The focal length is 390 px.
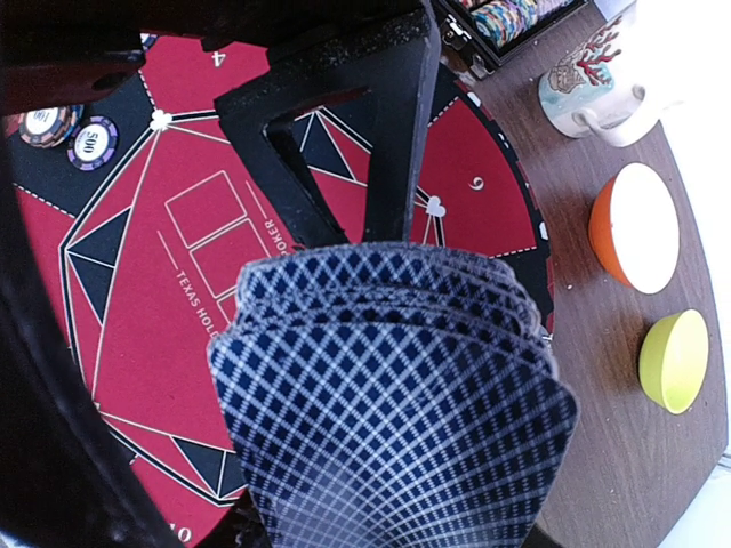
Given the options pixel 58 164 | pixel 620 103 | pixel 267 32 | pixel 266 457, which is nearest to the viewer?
pixel 266 457

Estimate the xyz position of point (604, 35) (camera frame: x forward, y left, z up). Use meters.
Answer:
(0.226, -0.183, 0.184)

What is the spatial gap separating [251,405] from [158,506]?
0.817ft

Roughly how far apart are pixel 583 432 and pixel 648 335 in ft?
0.415

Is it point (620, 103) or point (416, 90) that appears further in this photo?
point (620, 103)

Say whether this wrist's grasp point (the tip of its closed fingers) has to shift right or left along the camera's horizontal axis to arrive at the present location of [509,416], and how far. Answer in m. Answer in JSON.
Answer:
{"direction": "right", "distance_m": 0.020}

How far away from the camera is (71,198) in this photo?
208 millimetres

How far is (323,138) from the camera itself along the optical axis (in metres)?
0.260

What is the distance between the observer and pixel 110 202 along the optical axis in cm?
21.7

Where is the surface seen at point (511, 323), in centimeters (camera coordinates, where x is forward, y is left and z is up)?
(5.9, -2.2, -0.8)

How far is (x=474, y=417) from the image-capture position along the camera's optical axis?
0.186 feet

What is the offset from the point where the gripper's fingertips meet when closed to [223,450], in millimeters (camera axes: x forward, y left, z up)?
(141, 103, -68)

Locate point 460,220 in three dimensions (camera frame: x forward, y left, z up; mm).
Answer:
(288, -68, 38)

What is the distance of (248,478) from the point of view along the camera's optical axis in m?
0.061

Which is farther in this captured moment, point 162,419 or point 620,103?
point 620,103

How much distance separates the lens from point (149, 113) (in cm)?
22.5

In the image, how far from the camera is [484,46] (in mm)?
267

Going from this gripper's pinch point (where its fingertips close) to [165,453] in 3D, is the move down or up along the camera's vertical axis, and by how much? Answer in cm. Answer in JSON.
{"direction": "down", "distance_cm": 7.1}

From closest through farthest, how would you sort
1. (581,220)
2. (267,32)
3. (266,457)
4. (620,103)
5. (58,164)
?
1. (266,457)
2. (267,32)
3. (58,164)
4. (620,103)
5. (581,220)

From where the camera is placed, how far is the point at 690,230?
0.398 metres

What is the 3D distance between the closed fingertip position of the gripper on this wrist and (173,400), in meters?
0.191

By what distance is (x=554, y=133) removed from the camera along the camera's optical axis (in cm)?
32.5

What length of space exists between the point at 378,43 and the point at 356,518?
0.346 feet

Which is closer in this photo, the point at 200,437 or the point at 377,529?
the point at 377,529

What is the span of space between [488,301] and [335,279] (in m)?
0.026

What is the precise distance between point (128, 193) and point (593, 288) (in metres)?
0.397

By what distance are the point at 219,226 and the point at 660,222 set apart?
0.393 meters
